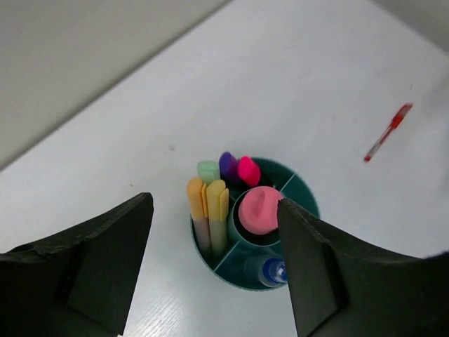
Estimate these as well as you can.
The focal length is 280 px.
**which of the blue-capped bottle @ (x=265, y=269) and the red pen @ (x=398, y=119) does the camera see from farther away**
The farther one is the red pen.

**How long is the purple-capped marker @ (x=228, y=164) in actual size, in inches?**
Around 1.3 inches, longest side.

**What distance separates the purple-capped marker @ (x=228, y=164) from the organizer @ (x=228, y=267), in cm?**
Roughly 11.0 centimeters.

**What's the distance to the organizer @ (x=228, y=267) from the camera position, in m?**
0.296 meters from the camera.

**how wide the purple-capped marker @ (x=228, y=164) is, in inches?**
I'd put it at 0.8 inches.

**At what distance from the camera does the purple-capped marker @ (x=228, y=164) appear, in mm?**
That's 300 millimeters.

